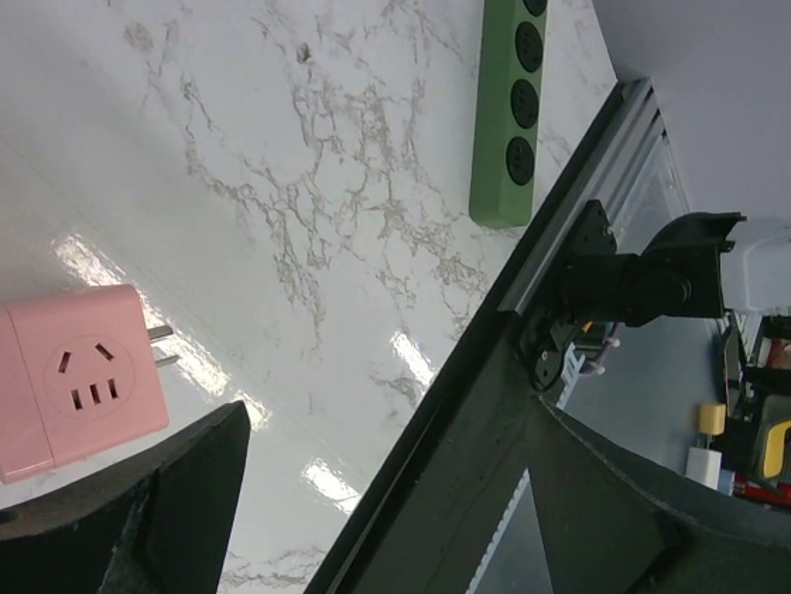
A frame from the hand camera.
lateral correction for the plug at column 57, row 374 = 4.5 inches to the left
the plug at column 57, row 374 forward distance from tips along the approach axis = 1.3 inches
